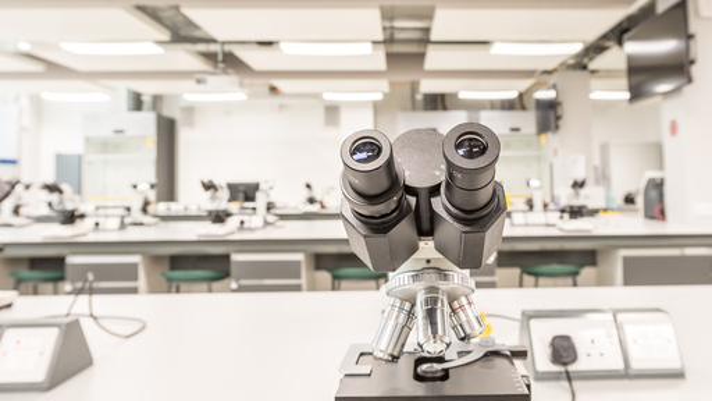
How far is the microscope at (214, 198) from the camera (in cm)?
320.3
